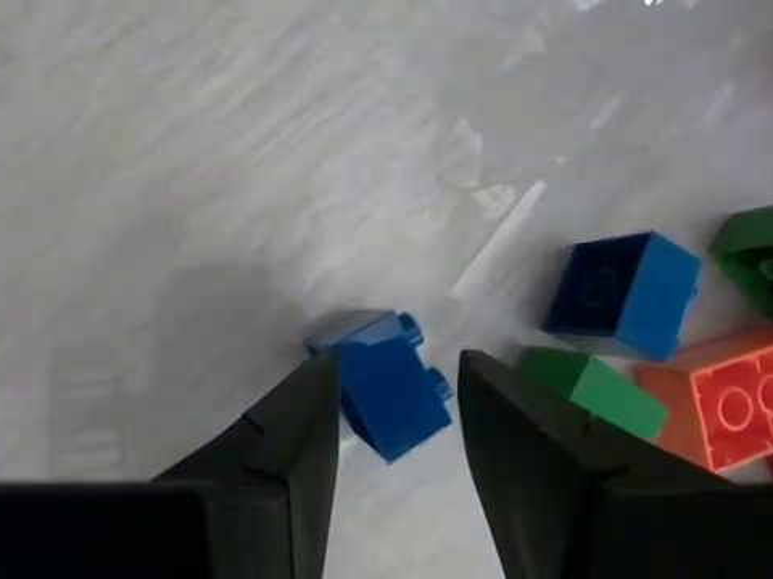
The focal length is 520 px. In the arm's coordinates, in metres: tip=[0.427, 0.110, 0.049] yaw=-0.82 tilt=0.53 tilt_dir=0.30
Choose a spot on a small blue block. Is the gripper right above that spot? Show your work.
Small blue block: pixel (380, 383)
Spot straight below the gripper: (369, 374)
Offset right in the image ≈ 0.003 m
Offset up in the image ≈ -0.003 m
Image right, in the arm's axes = (cos(yaw), sin(yaw)) = (cos(-0.82), sin(-0.82)) = (0.682, -0.731)
Image up, in the arm's axes = (-sin(yaw), cos(yaw)) = (0.731, 0.682)
Move = offset right × image right + offset up × image up = 0.003 × (0.682, -0.731) + (-0.003) × (0.731, 0.682) = (0.000, -0.004) m
New position = tip + move = (0.427, 0.110) + (0.000, -0.004) = (0.427, 0.106) m
Distance to move = √(0.000² + (-0.004)²) = 0.004 m
Lined up (within 0.02 m)? 0.004 < 0.02, so yes
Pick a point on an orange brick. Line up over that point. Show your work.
Orange brick: pixel (744, 399)
Spot straight below the gripper: (369, 374)
Offset right in the image ≈ 0.125 m
Offset up in the image ≈ -0.010 m
Image right, in the arm's axes = (cos(yaw), sin(yaw)) = (cos(-0.82), sin(-0.82)) = (0.682, -0.731)
Image up, in the arm's axes = (-sin(yaw), cos(yaw)) = (0.731, 0.682)
Move = offset right × image right + offset up × image up = 0.125 × (0.682, -0.731) + (-0.010) × (0.731, 0.682) = (0.078, -0.098) m
New position = tip + move = (0.427, 0.110) + (0.078, -0.098) = (0.505, 0.012) m
Distance to move = √(0.078² + (-0.098)²) = 0.125 m
Already lined up (within 0.02 m)? 0.125 ≥ 0.02, so no
